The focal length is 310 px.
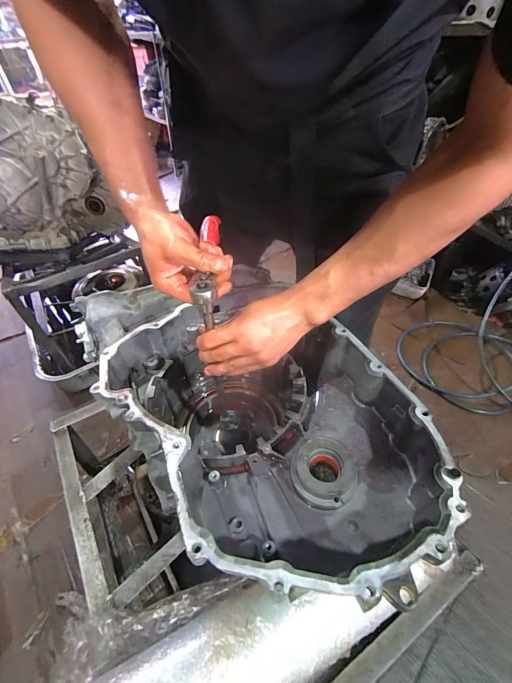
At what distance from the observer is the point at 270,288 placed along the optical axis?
594 mm

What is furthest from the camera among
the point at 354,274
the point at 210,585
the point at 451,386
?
the point at 451,386

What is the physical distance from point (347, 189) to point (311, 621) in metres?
0.541

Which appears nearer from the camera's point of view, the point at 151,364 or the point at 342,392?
the point at 342,392

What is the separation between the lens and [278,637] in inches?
13.74

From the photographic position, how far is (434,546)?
0.273 meters

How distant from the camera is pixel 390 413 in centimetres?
41.7

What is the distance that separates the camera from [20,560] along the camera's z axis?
77.3 centimetres

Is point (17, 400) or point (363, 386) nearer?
point (363, 386)

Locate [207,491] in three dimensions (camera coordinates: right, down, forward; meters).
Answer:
(-0.063, 0.194, 0.394)

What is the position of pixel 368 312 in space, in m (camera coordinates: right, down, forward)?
(0.188, -0.049, 0.511)

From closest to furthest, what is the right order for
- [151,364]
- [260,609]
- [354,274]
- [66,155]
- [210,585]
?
[354,274]
[260,609]
[210,585]
[151,364]
[66,155]

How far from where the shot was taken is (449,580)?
0.439 m

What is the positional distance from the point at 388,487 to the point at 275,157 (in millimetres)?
452

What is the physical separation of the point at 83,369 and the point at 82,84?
89.5cm

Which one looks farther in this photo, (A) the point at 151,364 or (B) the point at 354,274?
(A) the point at 151,364

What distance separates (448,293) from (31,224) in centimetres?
165.0

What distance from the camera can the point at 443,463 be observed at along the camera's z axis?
12.79 inches

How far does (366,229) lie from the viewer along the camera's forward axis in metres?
0.326

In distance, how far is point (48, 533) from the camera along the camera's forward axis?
2.674 feet

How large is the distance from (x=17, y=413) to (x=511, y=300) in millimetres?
1923

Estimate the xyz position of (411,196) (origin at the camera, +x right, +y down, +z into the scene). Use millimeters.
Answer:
(150, -139, 294)

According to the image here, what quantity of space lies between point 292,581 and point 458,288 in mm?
1496
